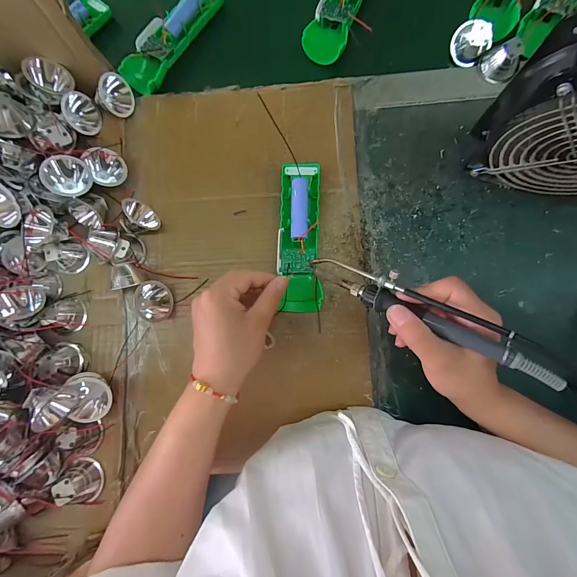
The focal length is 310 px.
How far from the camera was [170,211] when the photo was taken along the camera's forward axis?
14.16 inches

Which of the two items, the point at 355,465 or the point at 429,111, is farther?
the point at 429,111

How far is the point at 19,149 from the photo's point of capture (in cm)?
31.2

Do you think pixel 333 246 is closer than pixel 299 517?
No

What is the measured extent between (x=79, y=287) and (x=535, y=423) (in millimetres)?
455

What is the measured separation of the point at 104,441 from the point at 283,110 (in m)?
0.405

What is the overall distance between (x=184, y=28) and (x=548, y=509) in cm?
53.9

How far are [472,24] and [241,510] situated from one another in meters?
0.488

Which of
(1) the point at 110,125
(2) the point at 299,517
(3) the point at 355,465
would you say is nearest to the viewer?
(2) the point at 299,517

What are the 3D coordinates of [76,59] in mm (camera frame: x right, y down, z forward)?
(-215, -232, 317)

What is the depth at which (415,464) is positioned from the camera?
215 millimetres

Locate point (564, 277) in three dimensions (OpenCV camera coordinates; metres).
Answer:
(0.290, -0.012, 0.329)

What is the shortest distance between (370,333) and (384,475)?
0.505ft

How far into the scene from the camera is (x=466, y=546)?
16.6 cm

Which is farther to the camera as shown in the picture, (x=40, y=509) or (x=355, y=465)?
(x=40, y=509)

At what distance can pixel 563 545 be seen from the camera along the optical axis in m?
0.162

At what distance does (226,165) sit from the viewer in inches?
14.20

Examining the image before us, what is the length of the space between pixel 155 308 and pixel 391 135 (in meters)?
0.328

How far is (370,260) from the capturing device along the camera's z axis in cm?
34.7

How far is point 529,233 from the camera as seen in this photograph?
337 millimetres

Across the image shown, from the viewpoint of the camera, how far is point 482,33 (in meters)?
0.322

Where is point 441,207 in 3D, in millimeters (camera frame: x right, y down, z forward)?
(170, -90, 347)

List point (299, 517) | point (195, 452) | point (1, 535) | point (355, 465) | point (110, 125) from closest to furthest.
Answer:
point (299, 517)
point (355, 465)
point (195, 452)
point (1, 535)
point (110, 125)
